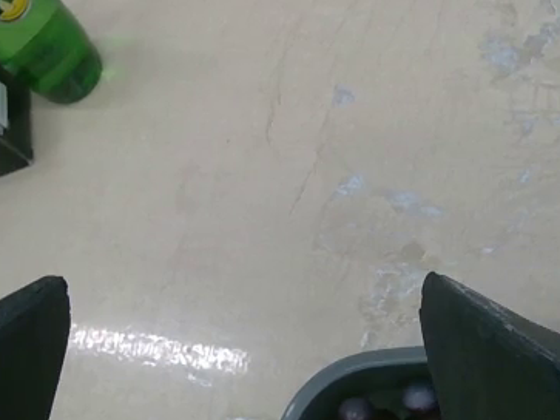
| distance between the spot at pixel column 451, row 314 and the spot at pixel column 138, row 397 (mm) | 317 |
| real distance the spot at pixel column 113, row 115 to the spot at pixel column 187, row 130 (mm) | 70 |
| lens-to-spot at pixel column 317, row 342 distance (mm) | 382 |
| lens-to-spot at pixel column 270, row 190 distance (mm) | 427 |
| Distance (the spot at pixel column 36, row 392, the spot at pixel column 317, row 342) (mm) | 273 |
